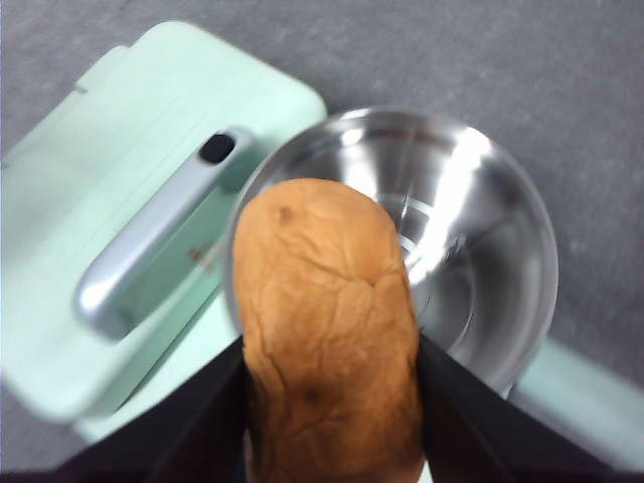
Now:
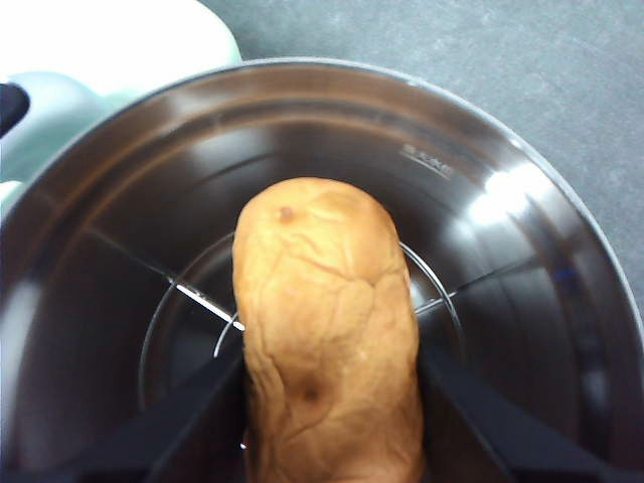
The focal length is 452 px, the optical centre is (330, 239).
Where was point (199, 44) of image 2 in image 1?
[304, 109]
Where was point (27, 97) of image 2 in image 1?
[233, 143]
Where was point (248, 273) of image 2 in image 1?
moved
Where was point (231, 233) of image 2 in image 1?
hidden
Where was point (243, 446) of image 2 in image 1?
moved
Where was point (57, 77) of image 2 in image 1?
[243, 130]
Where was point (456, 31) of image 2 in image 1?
[461, 87]
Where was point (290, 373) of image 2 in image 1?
moved
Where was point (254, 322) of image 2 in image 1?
moved
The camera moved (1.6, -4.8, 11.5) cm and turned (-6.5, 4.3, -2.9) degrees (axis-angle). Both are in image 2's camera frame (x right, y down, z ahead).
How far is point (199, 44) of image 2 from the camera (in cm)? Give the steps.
In image 1: (304, 109)
Lens distortion: small
With the camera's turn undone = (304, 109) rotated by (6.5, -4.3, 2.9) degrees = (276, 48)
Parallax in x = 276 - 199 = 77 px
Pixels from centre = 276 - 330 = -54 px
Depth = (focal length · move right - pixels from centre · move ahead) / parallax = (452 · 1.6 - (-54) · 11.5) / 77 = (723.2 - (-621)) / 77 = 1344.2 / 77 = 17.5 cm
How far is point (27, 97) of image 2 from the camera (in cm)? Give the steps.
In image 1: (233, 143)
Lens distortion: small
With the camera's turn undone = (233, 143) rotated by (6.5, -4.3, 2.9) degrees = (200, 79)
Parallax in x = 200 - 27 = 173 px
Pixels from centre = 200 - 330 = -130 px
Depth = (focal length · move right - pixels from centre · move ahead) / parallax = (452 · 1.6 - (-130) · 11.5) / 173 = (723.2 - (-1495)) / 173 = 2218.2 / 173 = 12.8 cm
